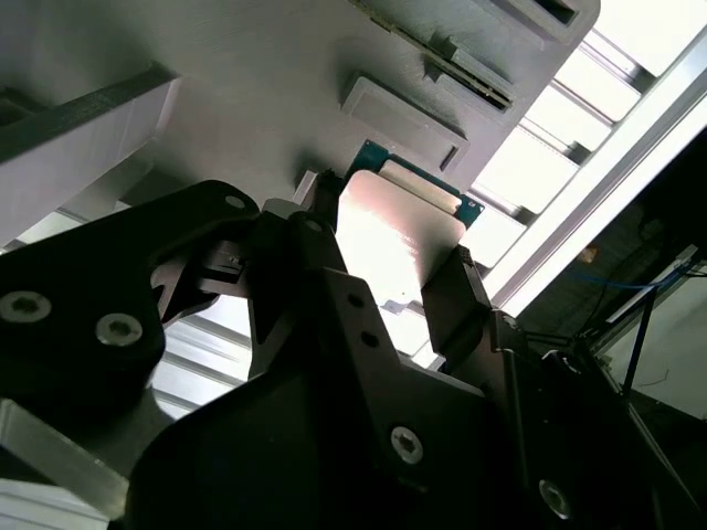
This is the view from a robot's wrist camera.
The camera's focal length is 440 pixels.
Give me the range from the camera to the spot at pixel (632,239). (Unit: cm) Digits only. 114.4
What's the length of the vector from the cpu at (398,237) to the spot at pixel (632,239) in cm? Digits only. 123.4
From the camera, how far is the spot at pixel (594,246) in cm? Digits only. 116.5
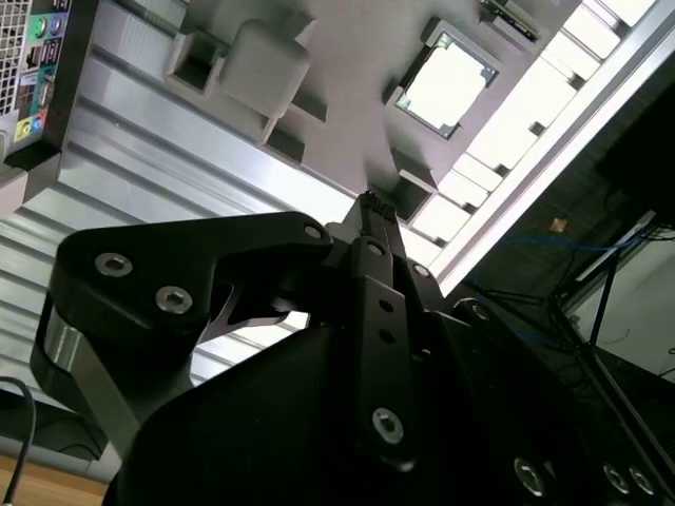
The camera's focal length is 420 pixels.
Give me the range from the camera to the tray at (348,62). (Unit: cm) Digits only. 28.7
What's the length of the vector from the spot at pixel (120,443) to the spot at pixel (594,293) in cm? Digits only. 143.7
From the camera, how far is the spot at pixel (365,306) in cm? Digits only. 9.1
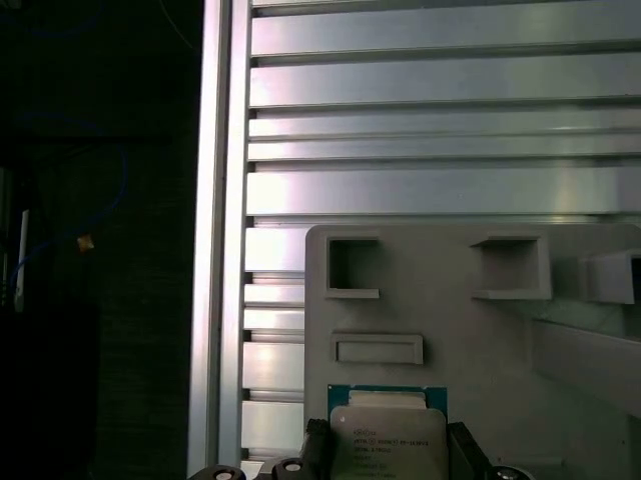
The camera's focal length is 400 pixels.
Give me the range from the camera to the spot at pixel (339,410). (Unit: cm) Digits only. 15.0
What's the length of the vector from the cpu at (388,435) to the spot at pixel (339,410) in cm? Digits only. 2.0
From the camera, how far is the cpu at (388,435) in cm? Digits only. 14.2
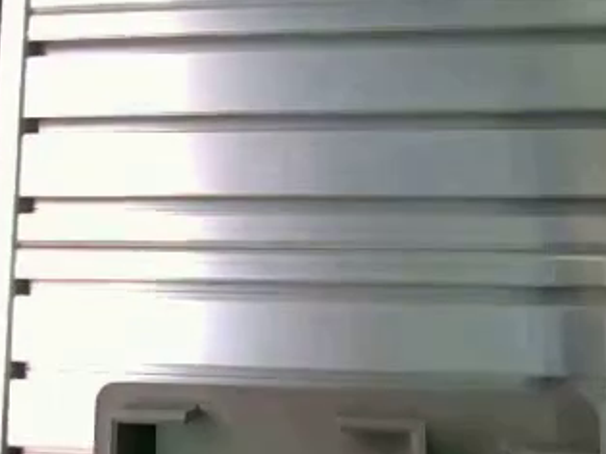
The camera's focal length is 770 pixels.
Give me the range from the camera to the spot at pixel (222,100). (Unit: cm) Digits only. 38.3
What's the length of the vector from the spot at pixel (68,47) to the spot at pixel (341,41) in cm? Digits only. 14.1
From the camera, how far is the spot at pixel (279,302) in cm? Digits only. 37.2
